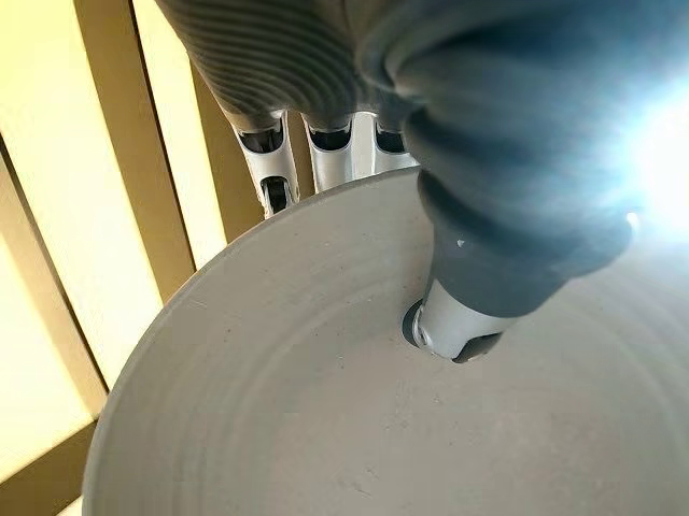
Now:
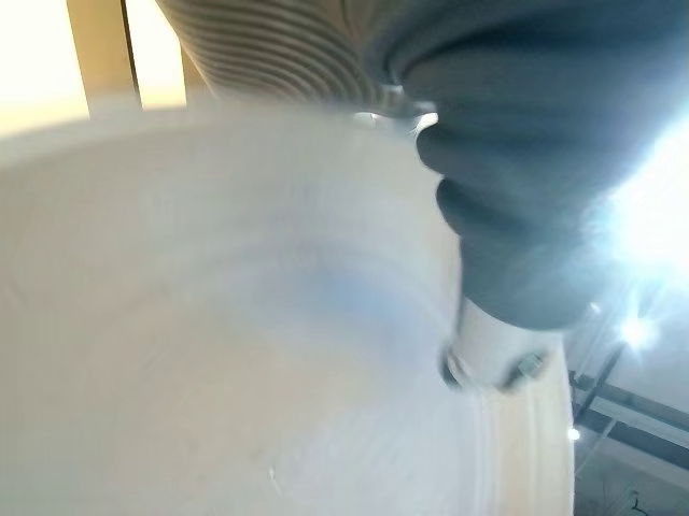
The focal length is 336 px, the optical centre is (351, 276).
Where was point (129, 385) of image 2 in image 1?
out of view
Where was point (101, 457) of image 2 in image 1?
out of view
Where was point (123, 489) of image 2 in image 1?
out of view
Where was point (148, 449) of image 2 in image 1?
out of view
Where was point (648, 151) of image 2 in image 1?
on the gripper
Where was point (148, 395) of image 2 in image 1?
out of view
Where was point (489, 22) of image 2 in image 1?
on the gripper
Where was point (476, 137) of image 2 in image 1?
on the gripper
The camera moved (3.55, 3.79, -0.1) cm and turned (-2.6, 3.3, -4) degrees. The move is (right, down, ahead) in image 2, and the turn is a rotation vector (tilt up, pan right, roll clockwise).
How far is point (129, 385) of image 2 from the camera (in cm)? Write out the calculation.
Match in image 1: out of view, so can't triangulate
Depth ≈ 9.5 cm
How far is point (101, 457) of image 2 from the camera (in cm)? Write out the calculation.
Match in image 1: out of view, so can't triangulate
Depth ≈ 8.6 cm
